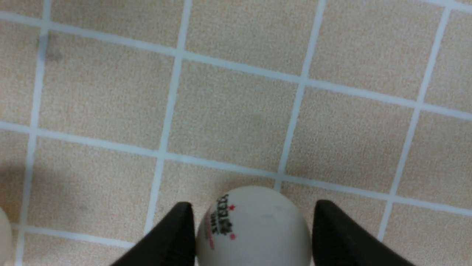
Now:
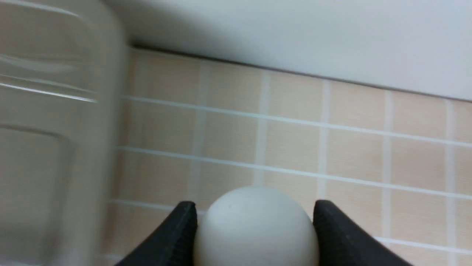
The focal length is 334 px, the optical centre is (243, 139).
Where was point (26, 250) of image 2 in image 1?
out of view
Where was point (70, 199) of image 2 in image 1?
out of view
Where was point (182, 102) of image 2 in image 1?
out of view
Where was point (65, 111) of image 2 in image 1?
out of view
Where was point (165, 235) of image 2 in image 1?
on the gripper
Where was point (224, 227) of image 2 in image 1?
moved
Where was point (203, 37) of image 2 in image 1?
out of view
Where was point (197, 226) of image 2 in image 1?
on the gripper
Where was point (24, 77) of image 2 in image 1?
out of view
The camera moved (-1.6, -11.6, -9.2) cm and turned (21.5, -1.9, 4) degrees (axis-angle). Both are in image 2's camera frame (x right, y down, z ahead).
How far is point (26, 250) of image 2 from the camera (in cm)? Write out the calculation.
In image 1: out of view, so can't triangulate
Depth by eye ≈ 22.8 cm
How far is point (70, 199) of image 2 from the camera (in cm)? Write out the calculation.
In image 1: out of view, so can't triangulate
Depth by eye ≈ 23.2 cm
